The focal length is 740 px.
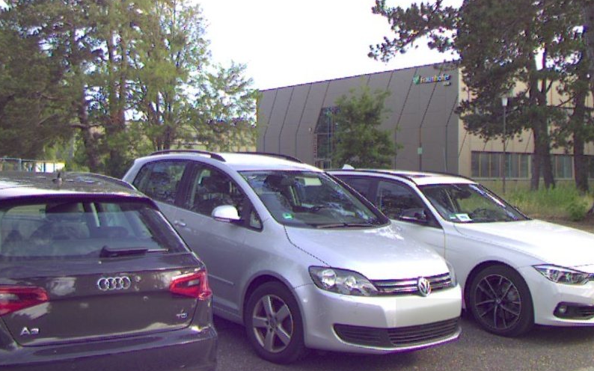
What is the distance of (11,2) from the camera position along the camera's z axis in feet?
155

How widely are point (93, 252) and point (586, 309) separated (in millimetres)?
4973

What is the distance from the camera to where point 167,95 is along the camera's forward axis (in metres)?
46.2

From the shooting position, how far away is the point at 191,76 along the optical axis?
4466cm

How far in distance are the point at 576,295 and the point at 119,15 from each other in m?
46.5

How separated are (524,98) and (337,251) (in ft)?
149

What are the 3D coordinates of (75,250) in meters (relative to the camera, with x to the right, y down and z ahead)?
(-1.15, 0.33, 3.73)

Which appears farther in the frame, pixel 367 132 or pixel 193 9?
pixel 367 132

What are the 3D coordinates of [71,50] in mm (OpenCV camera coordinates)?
(-16331, -9390, 51525)

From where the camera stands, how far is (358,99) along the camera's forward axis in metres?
50.8

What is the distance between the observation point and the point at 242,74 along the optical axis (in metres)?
45.1

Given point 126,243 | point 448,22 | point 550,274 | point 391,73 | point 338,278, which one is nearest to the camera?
point 126,243

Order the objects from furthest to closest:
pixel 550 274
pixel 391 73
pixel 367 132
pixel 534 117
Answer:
pixel 391 73 → pixel 367 132 → pixel 534 117 → pixel 550 274

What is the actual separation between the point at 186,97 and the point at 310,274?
38219mm

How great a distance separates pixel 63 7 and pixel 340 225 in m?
45.0

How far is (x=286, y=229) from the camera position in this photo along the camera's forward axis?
5.95 metres

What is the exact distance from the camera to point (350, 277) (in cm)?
576

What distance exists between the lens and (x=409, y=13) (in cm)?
1738

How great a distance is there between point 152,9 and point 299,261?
39.3 metres

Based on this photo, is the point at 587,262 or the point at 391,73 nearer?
the point at 587,262

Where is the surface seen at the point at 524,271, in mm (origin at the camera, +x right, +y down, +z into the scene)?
(2042, 754, 7042)

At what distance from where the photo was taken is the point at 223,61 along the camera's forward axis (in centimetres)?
4517

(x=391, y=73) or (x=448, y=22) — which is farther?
(x=391, y=73)
